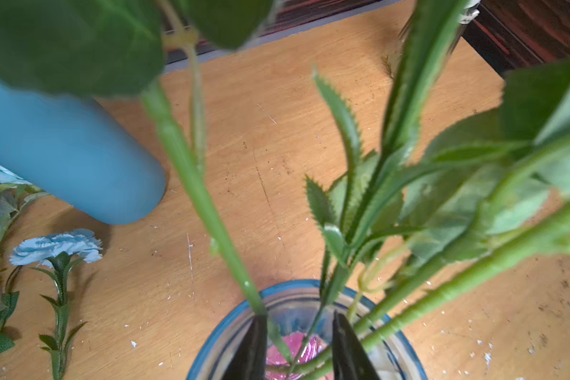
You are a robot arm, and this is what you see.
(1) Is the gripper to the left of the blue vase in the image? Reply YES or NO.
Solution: NO
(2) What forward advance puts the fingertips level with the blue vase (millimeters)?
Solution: 120 millimeters
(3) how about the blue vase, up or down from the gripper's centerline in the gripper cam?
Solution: Up
